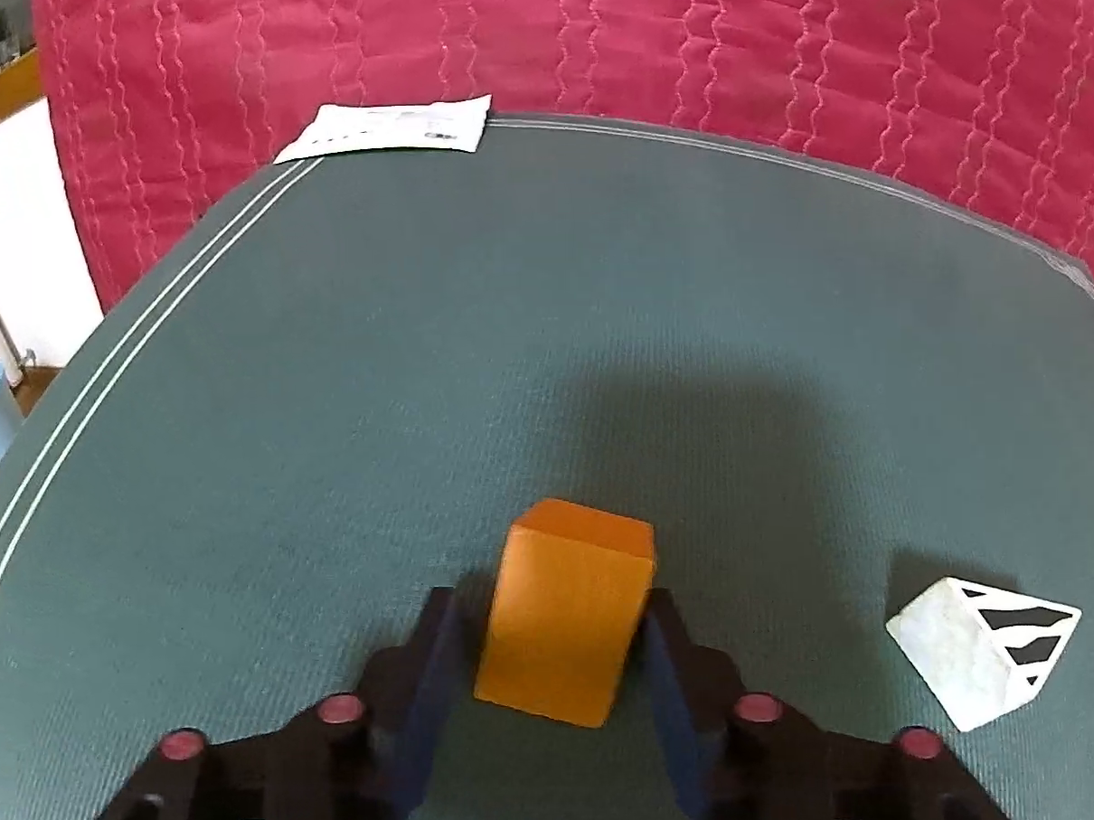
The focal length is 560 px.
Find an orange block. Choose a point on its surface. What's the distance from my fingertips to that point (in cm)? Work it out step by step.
Where the fingertips would meet: pixel (553, 602), depth ≈ 13.1 cm
Orange block: pixel (573, 582), depth ≈ 10.8 cm
Forward = object depth − fingertip depth = 10.8 − 13.1 = -2.3 cm
Right of the fingertips ≈ 0.4 cm
Down from the fingertips ≈ -1.0 cm
Total distance = √(forward² + right² + down²) = √((-2.3)² + 0.4² + (-1.0)²) = 2.5 cm
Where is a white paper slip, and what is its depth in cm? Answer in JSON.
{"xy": [412, 126], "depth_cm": 34.0}
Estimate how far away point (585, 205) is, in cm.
27.0
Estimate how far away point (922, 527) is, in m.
0.151
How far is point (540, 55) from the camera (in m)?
0.371
